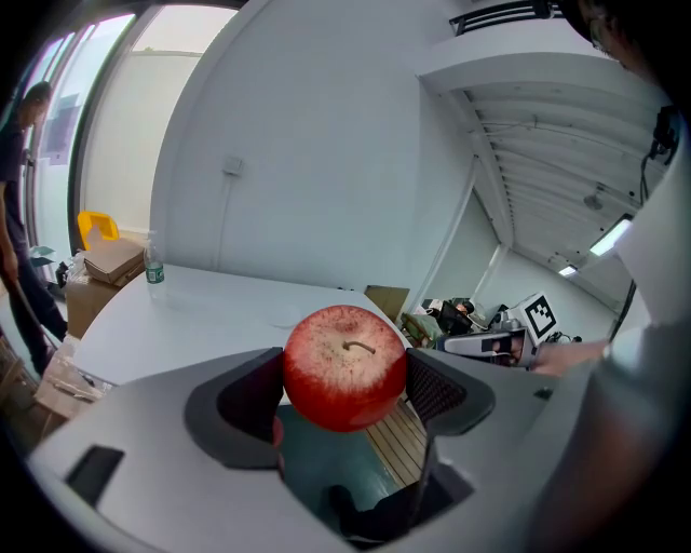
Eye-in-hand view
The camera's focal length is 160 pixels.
How far away does the surface at (488, 242) sit from the point where this was shot?
(a) 3.173 meters
(b) 0.565 meters
(c) 1.005 meters
(d) 1.786 meters
Answer: (a) 3.173 meters
Please report the distance between the lens and the apple located at (343, 367).
(a) 0.100 meters
(b) 0.071 meters
(c) 0.199 meters
(d) 0.141 meters
Answer: (b) 0.071 meters
The surface at (439, 165) vs the surface at (240, 281): how much deeper into the scene is the first?
(a) 0.467 meters
(b) 0.333 meters
(c) 0.654 meters
Answer: (a) 0.467 meters
Could you estimate how much farther the surface at (361, 265) is from the camera than the surface at (332, 241)?
(a) 0.308 meters
(b) 0.756 meters
(c) 0.196 meters
(d) 0.482 meters
Answer: (c) 0.196 meters
